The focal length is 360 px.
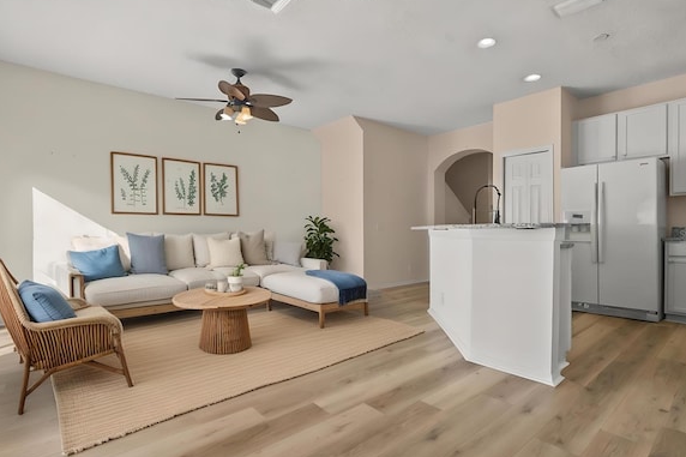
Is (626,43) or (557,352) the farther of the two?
(626,43)

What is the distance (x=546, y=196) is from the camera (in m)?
4.72

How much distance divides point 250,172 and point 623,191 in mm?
4924

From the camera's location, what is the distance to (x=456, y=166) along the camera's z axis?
8.51 m

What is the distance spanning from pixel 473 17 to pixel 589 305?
137 inches

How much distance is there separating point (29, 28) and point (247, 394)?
12.0ft

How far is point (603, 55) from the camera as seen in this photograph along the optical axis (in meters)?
3.73

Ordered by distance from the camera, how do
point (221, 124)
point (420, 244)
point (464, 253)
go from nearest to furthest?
point (464, 253)
point (221, 124)
point (420, 244)

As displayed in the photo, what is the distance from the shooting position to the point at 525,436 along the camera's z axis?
175 centimetres

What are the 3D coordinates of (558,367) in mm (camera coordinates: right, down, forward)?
(1465, 950, 2429)

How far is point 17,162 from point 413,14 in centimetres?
434

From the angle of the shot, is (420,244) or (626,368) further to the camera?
(420,244)

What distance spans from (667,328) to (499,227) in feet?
8.88

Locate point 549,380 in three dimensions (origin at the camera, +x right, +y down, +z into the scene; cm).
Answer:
(134, 99, 231)

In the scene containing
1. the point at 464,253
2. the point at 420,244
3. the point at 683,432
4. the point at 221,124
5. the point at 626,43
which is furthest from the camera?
the point at 420,244

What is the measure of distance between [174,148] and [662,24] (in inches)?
215

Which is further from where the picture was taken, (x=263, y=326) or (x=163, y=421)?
(x=263, y=326)

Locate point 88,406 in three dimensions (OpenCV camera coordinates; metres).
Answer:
(-1.48, 1.03, 2.04)

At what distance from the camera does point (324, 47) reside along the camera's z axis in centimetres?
354

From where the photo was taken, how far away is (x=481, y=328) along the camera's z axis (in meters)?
2.67

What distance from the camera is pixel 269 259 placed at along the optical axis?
528 cm

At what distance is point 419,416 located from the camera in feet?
6.31

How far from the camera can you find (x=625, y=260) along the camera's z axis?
404 centimetres
